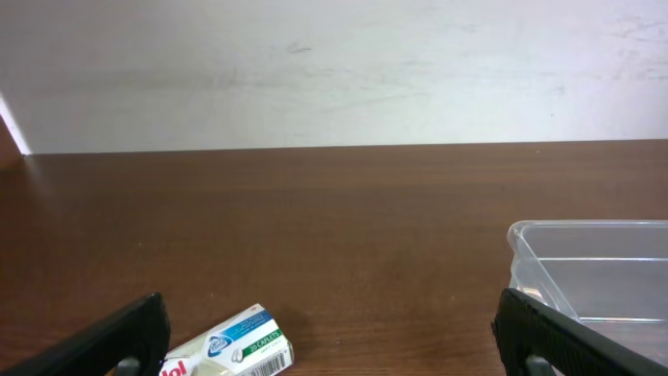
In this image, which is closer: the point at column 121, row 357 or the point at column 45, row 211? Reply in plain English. The closer one is the point at column 121, row 357.
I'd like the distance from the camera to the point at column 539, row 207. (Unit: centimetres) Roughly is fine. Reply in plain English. 45 centimetres.
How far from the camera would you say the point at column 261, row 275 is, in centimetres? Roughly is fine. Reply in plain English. Somewhere near 35 centimetres.
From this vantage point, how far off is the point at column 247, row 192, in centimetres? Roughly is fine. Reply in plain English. 49 centimetres from the camera.
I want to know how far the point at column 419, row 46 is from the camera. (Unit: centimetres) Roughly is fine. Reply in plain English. Roughly 55 centimetres from the viewpoint.
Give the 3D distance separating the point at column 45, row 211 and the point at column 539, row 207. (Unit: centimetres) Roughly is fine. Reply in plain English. Roughly 67 centimetres.
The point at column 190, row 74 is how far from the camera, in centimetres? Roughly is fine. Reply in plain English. Looks like 57 centimetres.
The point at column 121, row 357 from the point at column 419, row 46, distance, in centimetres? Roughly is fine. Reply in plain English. Around 58 centimetres, point to point.
